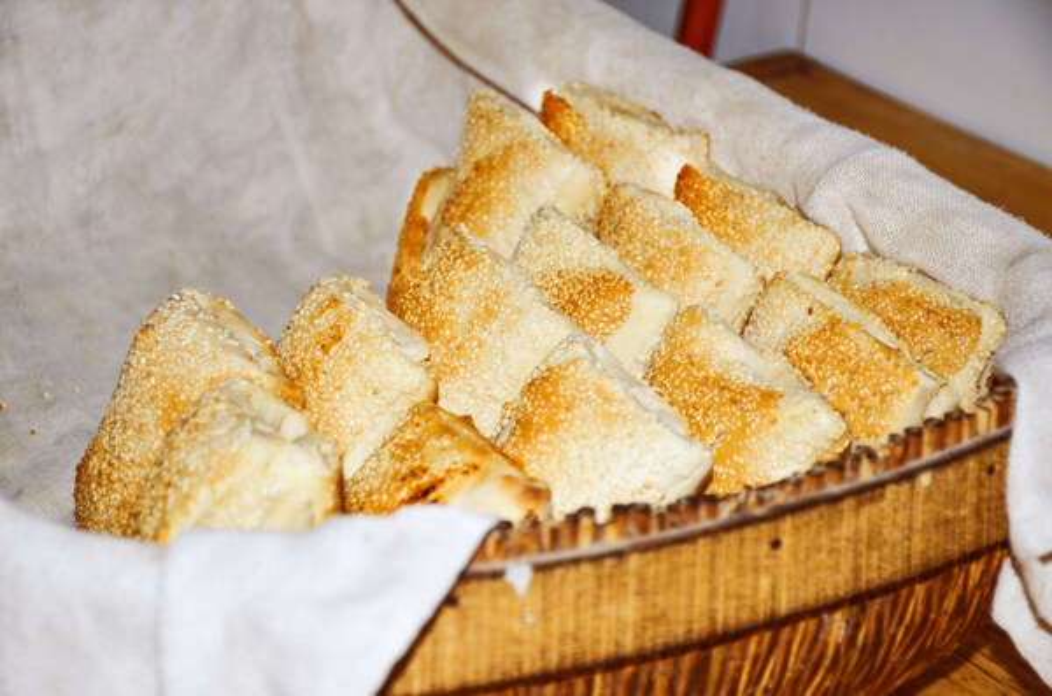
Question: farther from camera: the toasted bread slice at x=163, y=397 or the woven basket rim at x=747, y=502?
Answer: The toasted bread slice.

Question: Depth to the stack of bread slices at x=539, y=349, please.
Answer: Approximately 547 millimeters.

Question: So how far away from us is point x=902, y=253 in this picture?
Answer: Approximately 580 millimeters.

